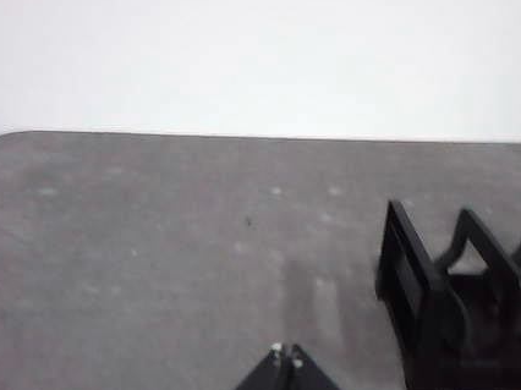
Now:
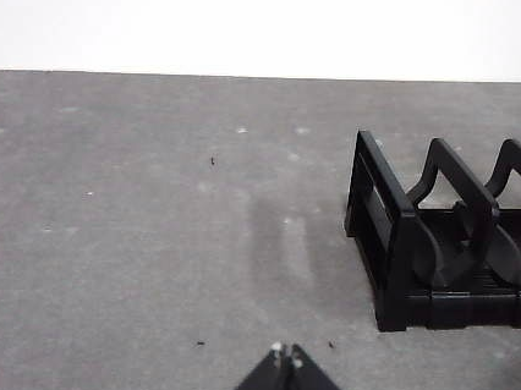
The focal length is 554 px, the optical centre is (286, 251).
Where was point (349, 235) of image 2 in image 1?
[379, 298]
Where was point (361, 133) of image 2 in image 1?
[390, 200]
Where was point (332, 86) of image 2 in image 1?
[363, 146]
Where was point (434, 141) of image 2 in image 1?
[462, 210]
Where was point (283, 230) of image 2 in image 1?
[315, 292]
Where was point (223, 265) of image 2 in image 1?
[256, 327]
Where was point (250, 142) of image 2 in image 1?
[284, 203]
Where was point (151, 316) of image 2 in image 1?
[187, 376]
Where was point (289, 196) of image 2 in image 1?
[321, 257]
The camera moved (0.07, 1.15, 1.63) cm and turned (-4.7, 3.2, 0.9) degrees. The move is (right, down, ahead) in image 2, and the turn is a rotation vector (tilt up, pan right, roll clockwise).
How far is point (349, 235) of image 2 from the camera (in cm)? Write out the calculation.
Same point in image 1: (379, 298)
Lens distortion: small
Without the rotation = (379, 298) rotated by (4.7, -3.2, -0.9) degrees = (348, 251)
Parallax in y = 251 - 235 = 16 px
Pixels from centre = 251 - 251 = 0 px
Depth = (focal length * move down - pixels from centre * move ahead) / parallax = (554 * 1.15 - 0 * 1.63) / 16 = (637.1 - 0) / 16 = 637.1 / 16 = 39.8 cm
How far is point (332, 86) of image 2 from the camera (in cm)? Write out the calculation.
Same point in image 1: (363, 146)
Lens distortion: small
Without the rotation = (363, 146) rotated by (4.7, -3.2, -0.9) degrees = (331, 98)
Parallax in y = 98 - 86 = 12 px
Pixels from centre = 98 - 251 = -153 px
Depth = (focal length * move down - pixels from centre * move ahead) / parallax = (554 * 1.15 - (-153) * 1.63) / 12 = (637.1 - (-249.39)) / 12 = 886.49 / 12 = 73.9 cm
